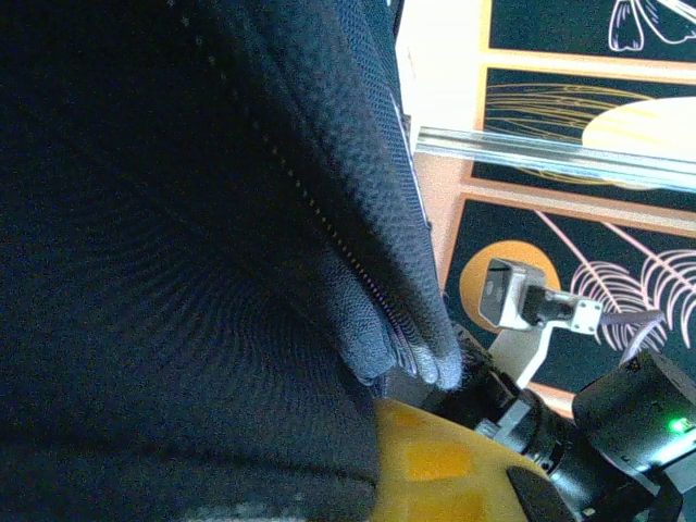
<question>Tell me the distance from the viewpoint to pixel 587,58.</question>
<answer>around 53.0 centimetres</answer>
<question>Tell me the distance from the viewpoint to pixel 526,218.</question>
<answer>around 79.7 centimetres</answer>
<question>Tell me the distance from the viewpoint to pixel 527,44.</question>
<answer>around 53.3 centimetres</answer>
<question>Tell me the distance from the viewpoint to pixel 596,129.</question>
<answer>around 68.9 centimetres</answer>
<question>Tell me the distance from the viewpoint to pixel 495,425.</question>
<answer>around 24.2 centimetres</answer>
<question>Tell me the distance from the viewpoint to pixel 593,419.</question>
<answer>around 26.5 centimetres</answer>
